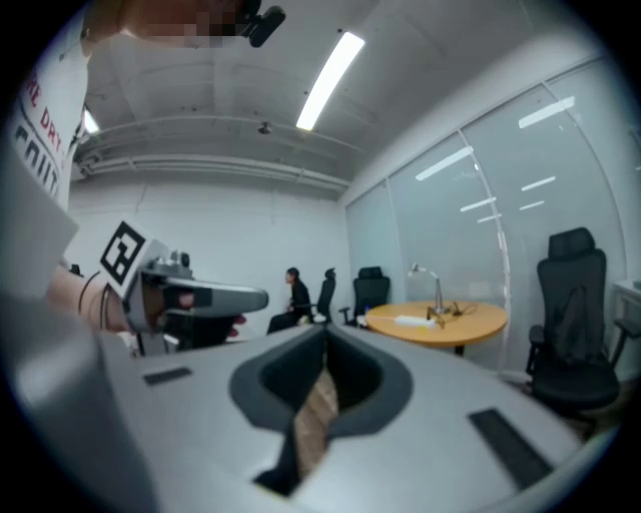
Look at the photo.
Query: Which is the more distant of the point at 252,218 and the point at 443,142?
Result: point at 252,218
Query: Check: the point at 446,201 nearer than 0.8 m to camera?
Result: No.
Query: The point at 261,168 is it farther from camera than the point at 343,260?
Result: No.
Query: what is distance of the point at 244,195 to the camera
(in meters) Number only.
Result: 2.40
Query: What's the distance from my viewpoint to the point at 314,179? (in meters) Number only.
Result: 2.56
